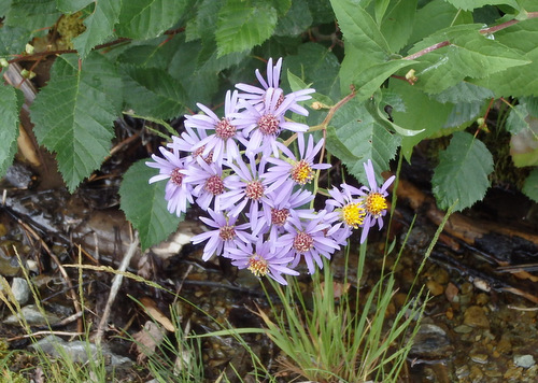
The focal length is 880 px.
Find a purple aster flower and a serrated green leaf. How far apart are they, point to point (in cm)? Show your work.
Purple aster flower: pixel (373, 200), depth ≈ 40.3 cm
Serrated green leaf: pixel (76, 115), depth ≈ 45.5 cm
Difference across the image ≈ 15.4 cm
Depth difference = 45.5 - 40.3 = 5.2 cm
Total distance = √(difference across the image² + depth difference²) = √(15.4² + 5.2²) = 16.3 cm
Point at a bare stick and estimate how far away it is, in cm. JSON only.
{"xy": [115, 289], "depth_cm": 54.0}
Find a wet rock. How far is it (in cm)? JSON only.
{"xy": [80, 352], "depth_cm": 52.6}
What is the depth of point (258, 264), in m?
0.398
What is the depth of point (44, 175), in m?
0.606
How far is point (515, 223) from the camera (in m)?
0.578
